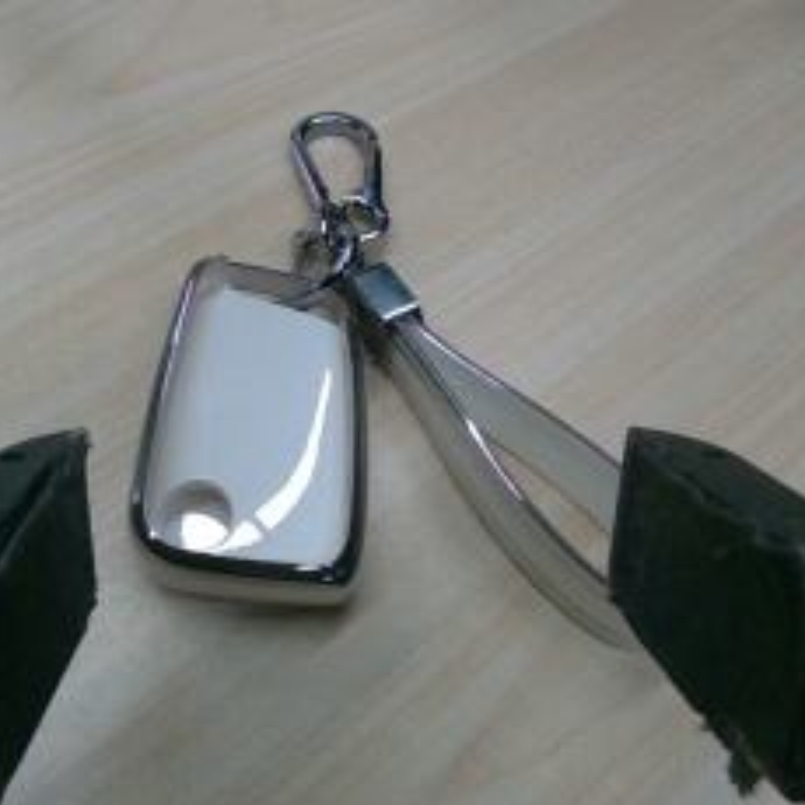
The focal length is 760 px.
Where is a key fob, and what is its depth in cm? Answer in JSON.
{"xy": [253, 428], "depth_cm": 14.0}
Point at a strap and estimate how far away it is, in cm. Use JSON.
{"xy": [491, 467], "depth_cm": 13.7}
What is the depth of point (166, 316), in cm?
16.5
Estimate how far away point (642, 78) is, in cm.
21.5
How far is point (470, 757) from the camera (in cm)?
12.4
